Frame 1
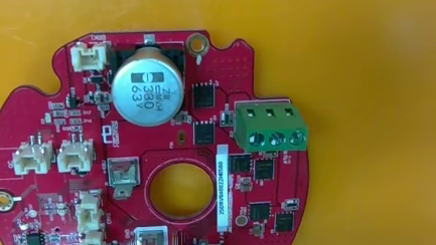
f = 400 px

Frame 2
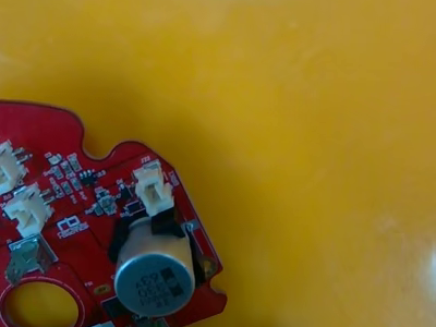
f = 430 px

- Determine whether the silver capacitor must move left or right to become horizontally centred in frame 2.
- Right.
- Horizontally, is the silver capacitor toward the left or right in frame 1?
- Left.
